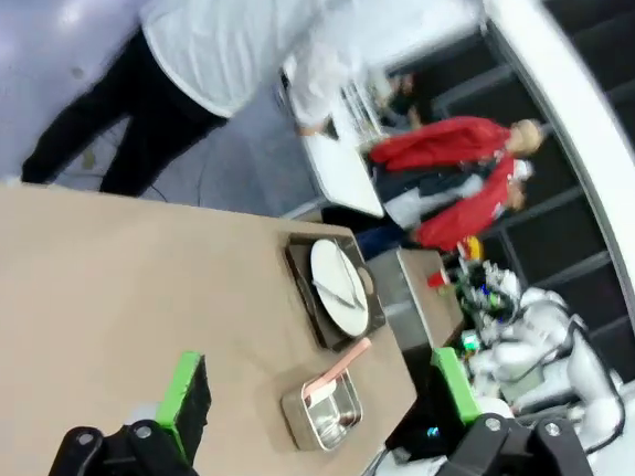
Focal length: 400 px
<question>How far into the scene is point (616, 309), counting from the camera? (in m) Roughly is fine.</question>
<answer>3.26m.</answer>
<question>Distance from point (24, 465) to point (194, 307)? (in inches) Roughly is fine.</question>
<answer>14in.</answer>
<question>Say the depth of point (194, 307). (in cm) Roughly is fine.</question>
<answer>58cm.</answer>
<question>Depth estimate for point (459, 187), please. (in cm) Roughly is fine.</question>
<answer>191cm.</answer>
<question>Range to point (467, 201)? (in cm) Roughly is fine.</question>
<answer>189cm.</answer>
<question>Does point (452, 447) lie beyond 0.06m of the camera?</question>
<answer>Yes.</answer>
